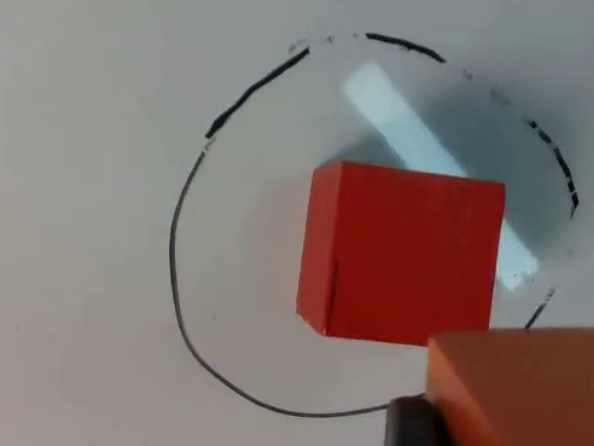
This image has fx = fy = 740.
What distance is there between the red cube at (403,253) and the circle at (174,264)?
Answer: 8.6 centimetres.
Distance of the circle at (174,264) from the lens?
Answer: 25.3 centimetres.
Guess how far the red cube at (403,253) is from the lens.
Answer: 20.7 centimetres.
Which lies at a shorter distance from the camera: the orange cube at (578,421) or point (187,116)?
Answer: The orange cube at (578,421).
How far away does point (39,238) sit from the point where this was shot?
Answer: 24.9 centimetres.
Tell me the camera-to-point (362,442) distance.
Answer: 26.1 centimetres.
